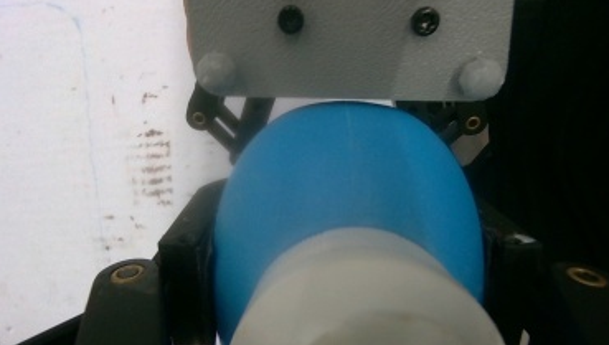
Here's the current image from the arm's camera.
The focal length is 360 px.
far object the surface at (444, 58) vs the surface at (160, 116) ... surface at (160, 116)
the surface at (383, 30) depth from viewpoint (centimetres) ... 8.7
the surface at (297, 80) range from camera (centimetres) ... 9.1
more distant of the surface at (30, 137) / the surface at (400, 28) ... surface at (30, 137)
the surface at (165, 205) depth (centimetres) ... 33.8
